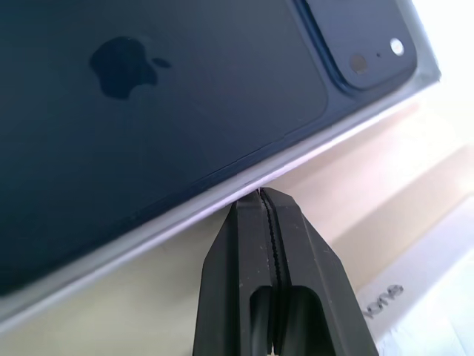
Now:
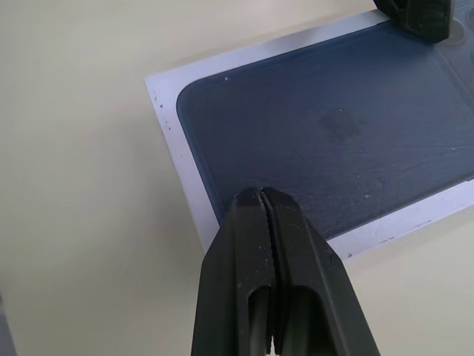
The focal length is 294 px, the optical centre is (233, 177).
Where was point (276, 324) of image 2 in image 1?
on the gripper
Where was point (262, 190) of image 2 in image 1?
on the gripper
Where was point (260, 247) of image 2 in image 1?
on the gripper
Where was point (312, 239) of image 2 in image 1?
on the gripper
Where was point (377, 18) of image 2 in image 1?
out of view
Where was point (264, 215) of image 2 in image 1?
on the gripper
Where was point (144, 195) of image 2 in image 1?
out of view
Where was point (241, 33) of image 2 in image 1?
out of view
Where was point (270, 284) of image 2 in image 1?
on the gripper
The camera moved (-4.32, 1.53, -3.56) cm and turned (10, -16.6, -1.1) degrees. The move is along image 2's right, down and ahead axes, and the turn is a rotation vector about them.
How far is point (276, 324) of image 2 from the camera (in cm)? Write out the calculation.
In image 1: it moves with the camera, so can't triangulate
Depth by eye ≈ 6.3 cm
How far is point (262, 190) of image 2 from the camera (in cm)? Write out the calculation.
In image 1: it moves with the camera, so can't triangulate
Depth by eye ≈ 8.6 cm
